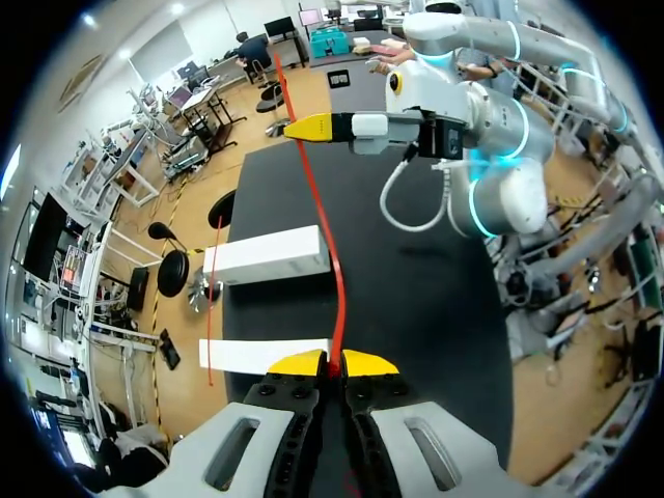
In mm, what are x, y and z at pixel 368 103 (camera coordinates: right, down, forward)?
(254, -1235, 1440)

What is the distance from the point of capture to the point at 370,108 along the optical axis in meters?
1.48

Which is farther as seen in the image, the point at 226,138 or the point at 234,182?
the point at 226,138

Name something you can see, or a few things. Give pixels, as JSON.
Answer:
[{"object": "tape", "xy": [338, 310]}]

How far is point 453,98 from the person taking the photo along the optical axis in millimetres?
155

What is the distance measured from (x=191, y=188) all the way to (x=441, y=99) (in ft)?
8.56

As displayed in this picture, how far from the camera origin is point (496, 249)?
38.44 inches

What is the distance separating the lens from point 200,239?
1.67 m

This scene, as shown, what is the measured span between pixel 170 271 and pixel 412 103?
154.2cm

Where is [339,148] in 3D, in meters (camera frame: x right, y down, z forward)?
(0.008, -0.358, 0.666)

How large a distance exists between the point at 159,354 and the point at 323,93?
3.42 meters

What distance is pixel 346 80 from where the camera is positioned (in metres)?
1.25

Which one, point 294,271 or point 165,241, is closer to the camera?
point 294,271

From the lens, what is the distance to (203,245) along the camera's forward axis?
5.360 ft

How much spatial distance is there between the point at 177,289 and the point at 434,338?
1.36 meters

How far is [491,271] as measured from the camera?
0.44 meters

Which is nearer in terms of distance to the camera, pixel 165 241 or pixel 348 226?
pixel 348 226

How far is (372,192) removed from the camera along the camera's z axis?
1.885ft
